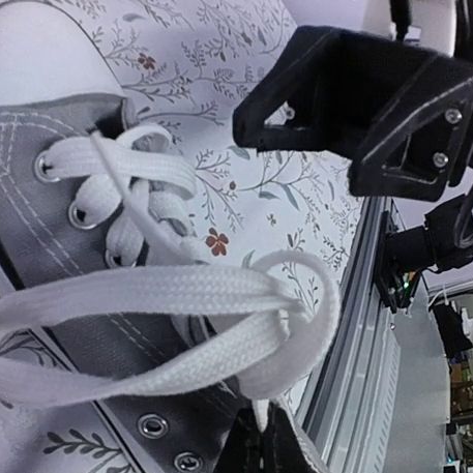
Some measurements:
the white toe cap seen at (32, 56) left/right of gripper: left
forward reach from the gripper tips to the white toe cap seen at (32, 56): 4 centimeters
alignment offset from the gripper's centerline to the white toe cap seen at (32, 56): 7 centimeters to the left, 10 centimeters up
